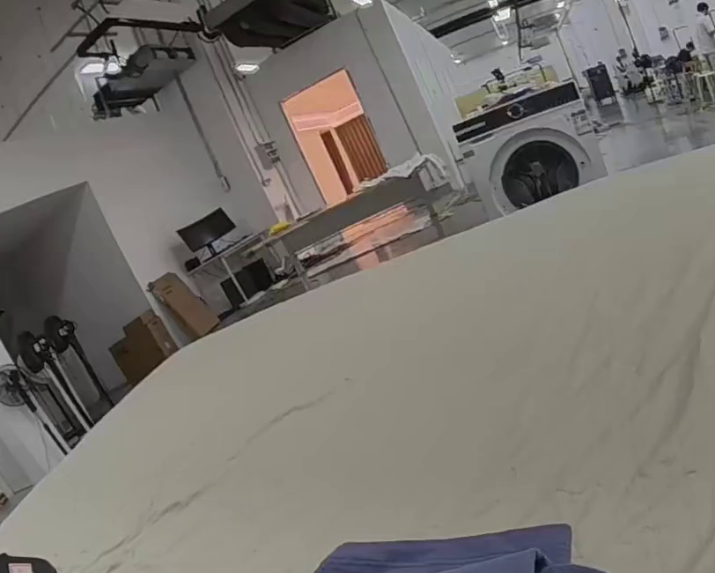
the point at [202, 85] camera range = 6.94m
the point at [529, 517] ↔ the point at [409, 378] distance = 0.28m
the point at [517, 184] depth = 2.20m
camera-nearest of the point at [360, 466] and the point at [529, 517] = the point at [529, 517]
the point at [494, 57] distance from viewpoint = 7.63m
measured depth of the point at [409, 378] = 0.55m
